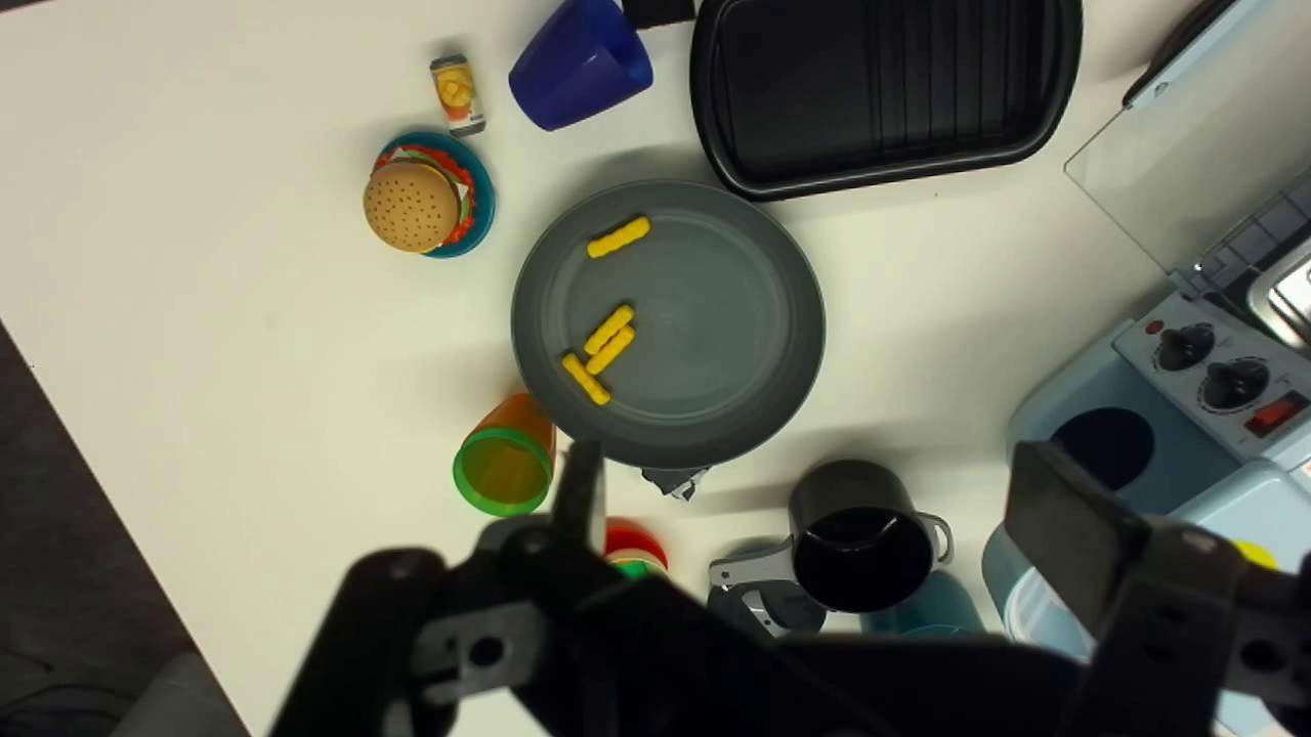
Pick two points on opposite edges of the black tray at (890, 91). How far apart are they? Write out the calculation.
Actual size ≈ 25.7 cm
Edge pixels: (691, 100), (1067, 100)
Size in the image = 1067 − 691 = 376 px
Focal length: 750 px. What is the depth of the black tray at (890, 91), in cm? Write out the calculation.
Distance from the camera = focal length × actual size ÷ size in the image = 750 × 25.7 ÷ 376 = 51.3 cm
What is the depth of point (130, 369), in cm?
69.6
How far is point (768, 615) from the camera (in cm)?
73.1
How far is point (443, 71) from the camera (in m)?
0.539
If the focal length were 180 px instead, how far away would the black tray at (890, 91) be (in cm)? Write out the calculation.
Distance from the camera = focal length × actual size ÷ size in the image = 180 × 25.7 ÷ 376 = 12.3 cm
